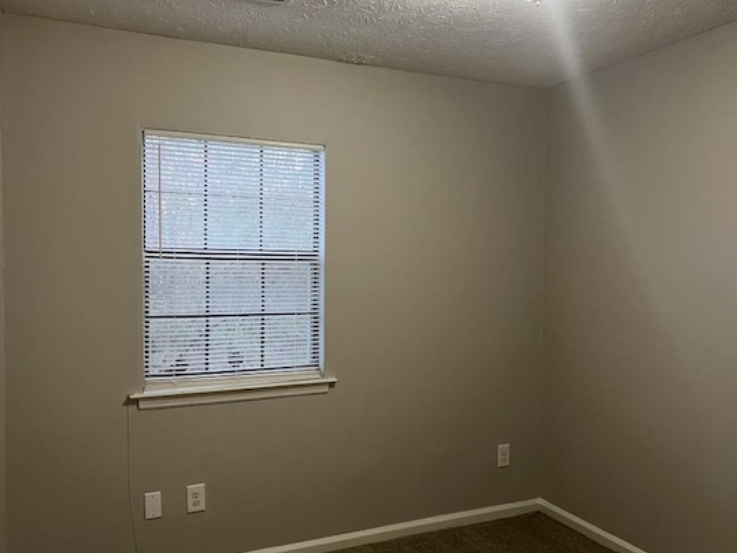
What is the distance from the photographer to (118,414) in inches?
112

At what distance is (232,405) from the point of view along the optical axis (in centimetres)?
303

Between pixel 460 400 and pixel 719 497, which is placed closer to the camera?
pixel 719 497

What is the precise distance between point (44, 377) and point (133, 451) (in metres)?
0.50

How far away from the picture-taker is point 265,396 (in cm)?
310

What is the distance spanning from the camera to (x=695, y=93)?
2.83 m

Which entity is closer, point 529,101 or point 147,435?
point 147,435

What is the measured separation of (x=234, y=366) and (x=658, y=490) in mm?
2108

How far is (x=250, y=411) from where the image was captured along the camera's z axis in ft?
10.1

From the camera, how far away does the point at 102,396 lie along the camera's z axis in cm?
281

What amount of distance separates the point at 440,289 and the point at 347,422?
871 millimetres

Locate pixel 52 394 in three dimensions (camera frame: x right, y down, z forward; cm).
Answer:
(-135, 51, 273)

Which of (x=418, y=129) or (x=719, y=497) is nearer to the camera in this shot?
(x=719, y=497)

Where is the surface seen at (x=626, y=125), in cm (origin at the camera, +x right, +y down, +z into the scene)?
(129, -76, 319)

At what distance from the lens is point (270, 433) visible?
312cm

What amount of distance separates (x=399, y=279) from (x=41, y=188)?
1.73m

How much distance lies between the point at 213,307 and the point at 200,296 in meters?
0.08

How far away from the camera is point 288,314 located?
125 inches

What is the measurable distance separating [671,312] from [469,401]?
1182 mm

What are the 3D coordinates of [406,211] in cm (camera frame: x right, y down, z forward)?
(20, -35, 339)

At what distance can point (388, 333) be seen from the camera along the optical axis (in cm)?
336
